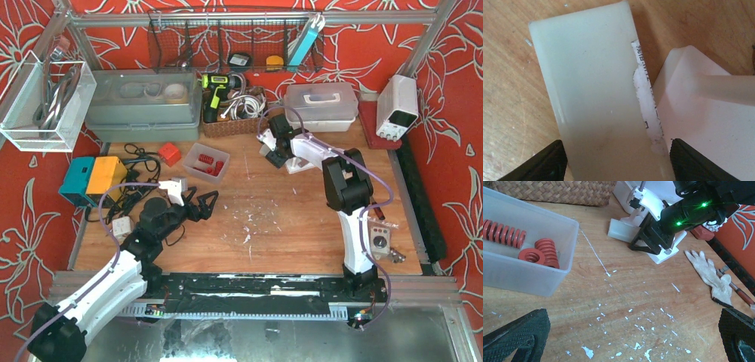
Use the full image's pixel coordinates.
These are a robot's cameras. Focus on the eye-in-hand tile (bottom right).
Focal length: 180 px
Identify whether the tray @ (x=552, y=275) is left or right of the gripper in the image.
For the tray @ (x=552, y=275), it's left.
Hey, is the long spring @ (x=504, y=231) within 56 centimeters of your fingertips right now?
yep
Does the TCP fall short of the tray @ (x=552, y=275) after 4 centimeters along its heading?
yep
